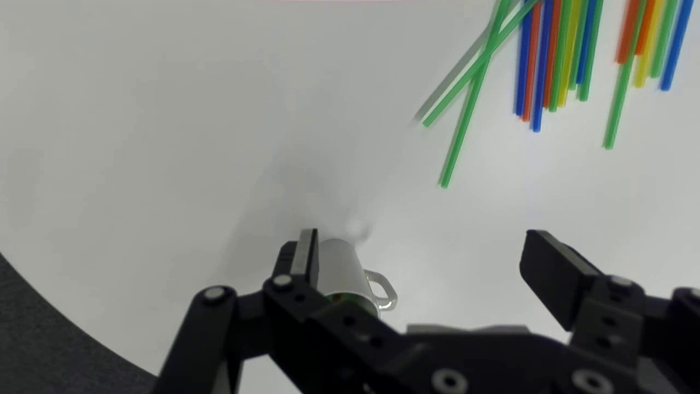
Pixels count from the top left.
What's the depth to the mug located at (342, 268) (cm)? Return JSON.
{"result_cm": 43.3}
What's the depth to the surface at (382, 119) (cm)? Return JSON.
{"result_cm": 41.4}
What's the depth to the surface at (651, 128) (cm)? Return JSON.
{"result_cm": 46.0}
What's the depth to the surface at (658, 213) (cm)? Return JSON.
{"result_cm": 53.0}
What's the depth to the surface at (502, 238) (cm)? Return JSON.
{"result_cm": 52.1}
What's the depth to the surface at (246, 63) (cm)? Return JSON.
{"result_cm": 37.1}
